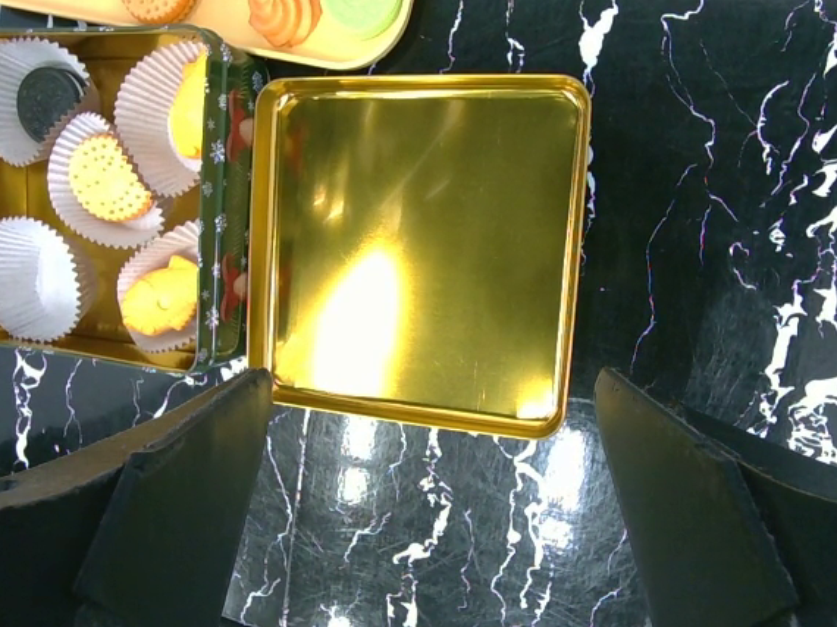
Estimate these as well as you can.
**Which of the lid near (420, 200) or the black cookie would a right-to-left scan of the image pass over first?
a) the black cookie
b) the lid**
b) the lid

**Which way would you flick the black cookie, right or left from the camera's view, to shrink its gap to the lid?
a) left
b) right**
b) right

